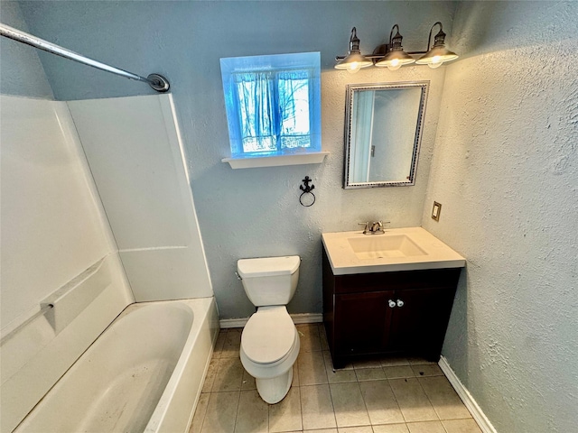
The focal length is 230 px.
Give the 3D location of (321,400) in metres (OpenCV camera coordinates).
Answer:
(0.19, 1.11, 1.36)

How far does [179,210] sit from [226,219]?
0.31m

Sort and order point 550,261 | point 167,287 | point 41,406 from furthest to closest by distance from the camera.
point 167,287, point 41,406, point 550,261

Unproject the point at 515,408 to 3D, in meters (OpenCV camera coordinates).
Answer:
(1.01, 0.86, 1.01)

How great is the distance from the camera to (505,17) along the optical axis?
0.93 m

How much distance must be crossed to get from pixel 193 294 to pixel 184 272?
0.64 ft

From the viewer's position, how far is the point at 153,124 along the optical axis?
1344 millimetres

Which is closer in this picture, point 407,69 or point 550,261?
point 550,261

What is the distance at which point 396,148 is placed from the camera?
1474 millimetres

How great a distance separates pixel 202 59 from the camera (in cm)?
128

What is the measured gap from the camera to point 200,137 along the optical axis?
1.40m

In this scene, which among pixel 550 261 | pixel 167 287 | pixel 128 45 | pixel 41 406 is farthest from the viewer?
pixel 167 287

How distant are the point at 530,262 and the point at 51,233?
7.35 feet

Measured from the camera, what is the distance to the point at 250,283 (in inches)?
60.9

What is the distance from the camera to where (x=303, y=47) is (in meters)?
1.28

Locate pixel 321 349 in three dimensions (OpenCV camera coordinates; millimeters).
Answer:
(239, 992, 1688)

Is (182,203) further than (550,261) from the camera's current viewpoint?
Yes

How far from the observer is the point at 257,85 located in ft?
4.33

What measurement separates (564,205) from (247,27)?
63.3 inches

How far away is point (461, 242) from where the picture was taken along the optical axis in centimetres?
127

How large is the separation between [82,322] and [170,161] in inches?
42.0

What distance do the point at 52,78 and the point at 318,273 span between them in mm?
2047

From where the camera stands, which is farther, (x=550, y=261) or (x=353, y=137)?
(x=353, y=137)
